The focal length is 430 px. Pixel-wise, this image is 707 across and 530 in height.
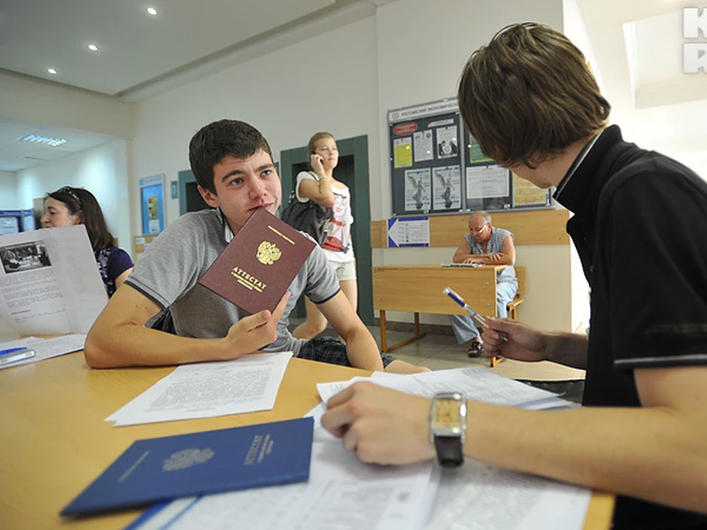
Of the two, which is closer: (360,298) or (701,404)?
(701,404)

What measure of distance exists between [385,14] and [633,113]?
4781 mm

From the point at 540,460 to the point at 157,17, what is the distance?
5.14m

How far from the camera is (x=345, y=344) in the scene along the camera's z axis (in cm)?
123

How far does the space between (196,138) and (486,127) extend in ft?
2.79

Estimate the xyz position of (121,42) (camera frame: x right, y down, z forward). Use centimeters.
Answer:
(-255, -245, 481)

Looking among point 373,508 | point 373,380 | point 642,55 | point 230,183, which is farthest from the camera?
point 642,55

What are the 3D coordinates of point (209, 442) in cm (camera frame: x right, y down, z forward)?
(-18, 22, 54)

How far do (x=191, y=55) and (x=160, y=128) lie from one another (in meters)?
1.67

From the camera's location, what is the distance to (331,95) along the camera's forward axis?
4563mm

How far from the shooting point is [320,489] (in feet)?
1.45

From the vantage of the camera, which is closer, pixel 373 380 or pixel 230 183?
pixel 373 380

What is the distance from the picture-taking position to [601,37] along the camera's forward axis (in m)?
4.33

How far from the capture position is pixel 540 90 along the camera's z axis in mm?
676

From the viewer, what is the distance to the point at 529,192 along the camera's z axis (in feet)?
11.4

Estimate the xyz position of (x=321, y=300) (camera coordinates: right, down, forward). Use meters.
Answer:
(-0.10, 0.11, 1.29)

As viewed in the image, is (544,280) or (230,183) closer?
(230,183)

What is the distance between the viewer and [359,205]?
14.5 ft

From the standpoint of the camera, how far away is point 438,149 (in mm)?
3850

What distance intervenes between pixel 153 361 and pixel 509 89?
88 cm

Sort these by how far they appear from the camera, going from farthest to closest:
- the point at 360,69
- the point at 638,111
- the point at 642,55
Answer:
the point at 638,111 → the point at 642,55 → the point at 360,69

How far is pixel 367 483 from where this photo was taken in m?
0.45

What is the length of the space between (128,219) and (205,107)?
2446 mm
